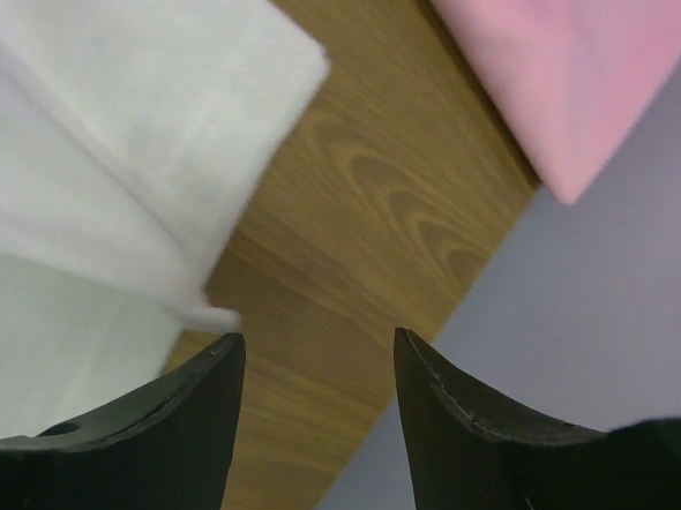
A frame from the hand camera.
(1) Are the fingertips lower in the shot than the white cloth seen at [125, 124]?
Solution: yes
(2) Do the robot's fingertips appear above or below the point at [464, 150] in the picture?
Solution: below
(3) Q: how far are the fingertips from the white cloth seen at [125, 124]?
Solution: 9.0 cm
